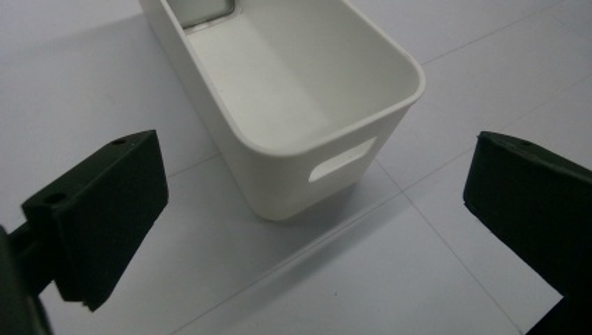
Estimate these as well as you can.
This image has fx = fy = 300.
Weighing pixel (x=27, y=17) against pixel (x=90, y=99) for camera distance, the nearer is pixel (x=90, y=99).
The Euclidean distance from pixel (x=27, y=17) to pixel (x=90, y=99) measures 13.2 centimeters.
The depth of pixel (x=303, y=177) is 14.6 centimeters.
Measured from the camera, the bin at (x=300, y=91) is 25.5 centimeters away.
